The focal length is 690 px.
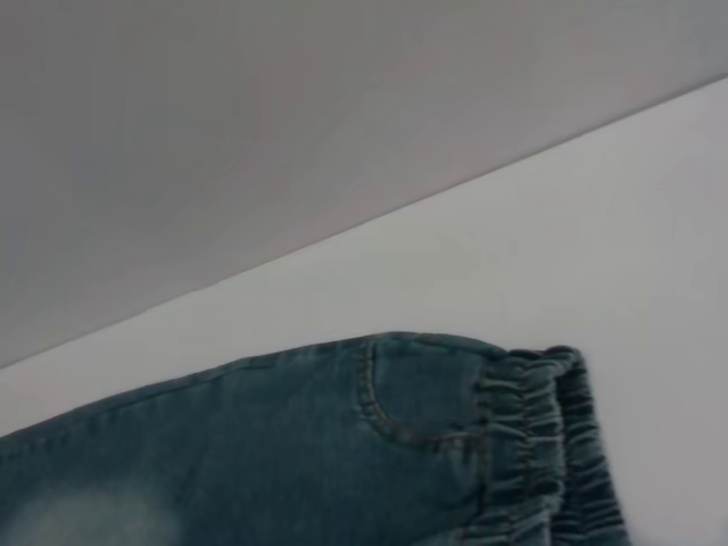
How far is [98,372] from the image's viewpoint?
0.563 m

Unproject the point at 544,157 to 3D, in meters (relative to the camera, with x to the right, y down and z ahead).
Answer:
(0.122, -0.083, 0.487)

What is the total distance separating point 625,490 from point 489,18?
26.2cm

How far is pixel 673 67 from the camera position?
444mm

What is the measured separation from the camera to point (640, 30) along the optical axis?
41.8 cm

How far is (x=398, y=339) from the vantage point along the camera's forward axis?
1.384 feet

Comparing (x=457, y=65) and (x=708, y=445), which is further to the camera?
(x=457, y=65)

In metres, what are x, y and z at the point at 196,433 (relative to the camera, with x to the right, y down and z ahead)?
(-0.117, 0.106, 0.462)

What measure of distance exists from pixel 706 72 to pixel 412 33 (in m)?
0.201

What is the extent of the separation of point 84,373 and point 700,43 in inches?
20.19

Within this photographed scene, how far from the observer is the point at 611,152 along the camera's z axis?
0.458 metres

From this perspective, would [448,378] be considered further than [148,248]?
No

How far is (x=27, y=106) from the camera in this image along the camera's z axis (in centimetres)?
40.1

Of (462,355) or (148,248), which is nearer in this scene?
(462,355)

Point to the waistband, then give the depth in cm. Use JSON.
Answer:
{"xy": [534, 445], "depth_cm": 34.0}

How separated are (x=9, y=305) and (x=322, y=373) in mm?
288

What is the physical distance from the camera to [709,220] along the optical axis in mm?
390

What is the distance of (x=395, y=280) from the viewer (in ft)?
1.557
